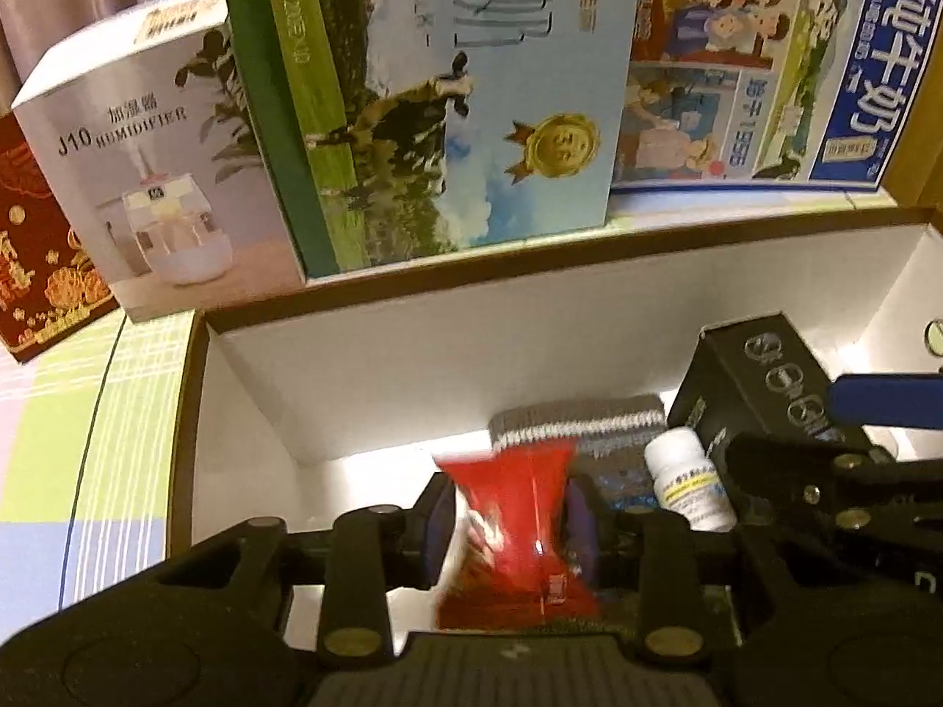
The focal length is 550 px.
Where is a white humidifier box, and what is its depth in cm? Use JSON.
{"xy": [140, 173], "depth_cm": 23.0}
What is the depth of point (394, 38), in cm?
19.1
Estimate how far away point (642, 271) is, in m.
0.199
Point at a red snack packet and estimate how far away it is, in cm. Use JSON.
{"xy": [515, 533], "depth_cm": 13.2}
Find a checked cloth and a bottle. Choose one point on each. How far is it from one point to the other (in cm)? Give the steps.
Checked cloth: pixel (52, 459), depth ≈ 24.5 cm
Bottle: pixel (687, 485), depth ≈ 21.4 cm
Difference in the image plane ≈ 35.6 cm
Depth difference = 24.5 − 21.4 = 3.1 cm
Distance = √(difference in the image plane² + depth difference²) = √(35.6² + 3.1²) = 35.7 cm
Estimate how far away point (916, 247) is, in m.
0.231
